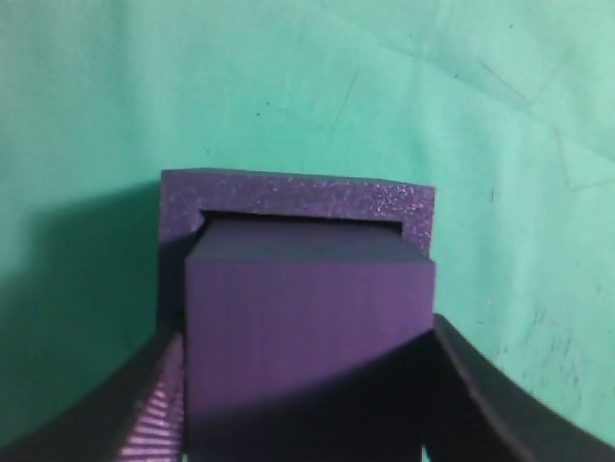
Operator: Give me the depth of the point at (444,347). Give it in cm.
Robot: 9.7
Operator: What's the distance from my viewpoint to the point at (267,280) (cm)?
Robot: 9.5
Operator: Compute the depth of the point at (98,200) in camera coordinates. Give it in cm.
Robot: 22.0
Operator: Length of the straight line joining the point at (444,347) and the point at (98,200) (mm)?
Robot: 179
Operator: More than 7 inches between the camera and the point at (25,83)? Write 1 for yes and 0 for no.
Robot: 1
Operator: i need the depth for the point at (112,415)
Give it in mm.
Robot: 73
